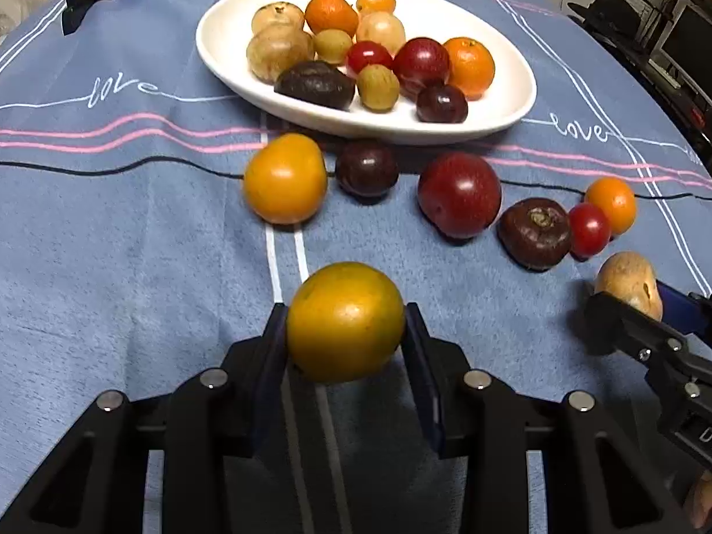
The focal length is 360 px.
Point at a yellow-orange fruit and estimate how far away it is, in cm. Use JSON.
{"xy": [345, 321], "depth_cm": 9.8}
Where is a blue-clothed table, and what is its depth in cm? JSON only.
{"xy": [53, 230], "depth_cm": 14.1}
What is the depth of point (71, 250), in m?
0.138
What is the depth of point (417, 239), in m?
0.173
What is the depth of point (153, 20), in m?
0.268
